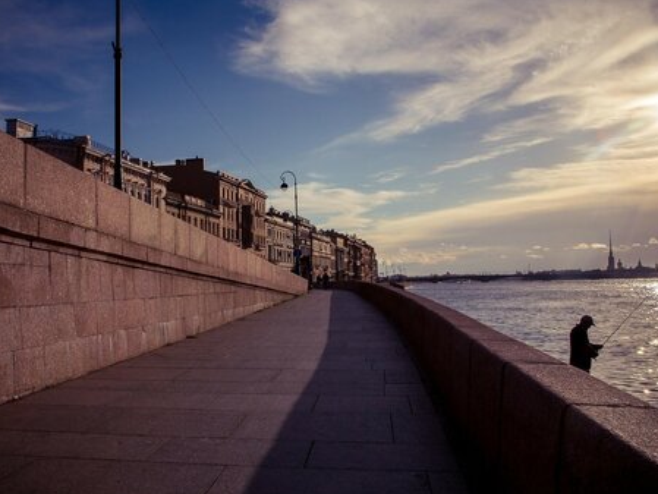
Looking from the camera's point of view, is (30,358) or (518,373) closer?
(518,373)

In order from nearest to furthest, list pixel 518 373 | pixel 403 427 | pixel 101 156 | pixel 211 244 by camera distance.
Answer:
pixel 518 373
pixel 403 427
pixel 211 244
pixel 101 156

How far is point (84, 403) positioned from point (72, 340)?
138 centimetres

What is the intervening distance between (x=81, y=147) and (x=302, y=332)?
43522mm

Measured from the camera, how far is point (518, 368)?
9.83ft

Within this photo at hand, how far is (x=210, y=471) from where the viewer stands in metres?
3.64

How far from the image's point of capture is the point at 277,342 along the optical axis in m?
10.5

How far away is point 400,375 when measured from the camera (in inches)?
279

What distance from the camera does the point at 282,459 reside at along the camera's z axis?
153 inches

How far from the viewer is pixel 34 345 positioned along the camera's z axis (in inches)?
230

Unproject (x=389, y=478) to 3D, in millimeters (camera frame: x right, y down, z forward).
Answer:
(352, 1363, 3554)

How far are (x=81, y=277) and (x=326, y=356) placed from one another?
3.62 meters

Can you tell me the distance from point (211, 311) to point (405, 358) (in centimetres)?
539

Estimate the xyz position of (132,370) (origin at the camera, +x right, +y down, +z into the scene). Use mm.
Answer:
(-2401, 1505, 7261)

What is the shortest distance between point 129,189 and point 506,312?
40.9 meters

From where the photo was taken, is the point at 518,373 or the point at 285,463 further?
the point at 285,463

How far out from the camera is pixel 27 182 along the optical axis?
19.0 feet

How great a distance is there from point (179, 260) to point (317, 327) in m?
4.32

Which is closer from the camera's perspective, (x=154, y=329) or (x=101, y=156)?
(x=154, y=329)

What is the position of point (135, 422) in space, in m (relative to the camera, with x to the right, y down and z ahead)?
(-1.55, 1.41, 4.78)

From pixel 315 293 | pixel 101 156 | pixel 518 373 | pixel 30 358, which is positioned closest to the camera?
pixel 518 373

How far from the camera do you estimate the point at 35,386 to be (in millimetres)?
5821

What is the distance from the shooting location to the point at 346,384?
21.3ft
